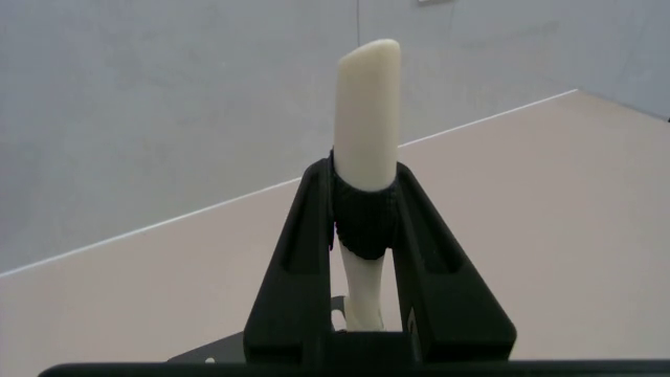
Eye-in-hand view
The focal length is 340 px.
[request] Is the gap between the camera and the spot at pixel (137, 328) smaller than 7.2 inches?
[reply] no
[request] Is the gap between the camera and the spot at pixel (77, 31) smaller than 8 inches?
[reply] no
[request] Is the gap between the camera and the spot at pixel (160, 68) smaller than 10 inches?
[reply] no
[request] Is the gap between the camera and the spot at pixel (123, 177) smaller than 8 inches?
[reply] no
[request] Is the gap between the camera and the spot at pixel (208, 78) smaller than 37 inches?
[reply] yes
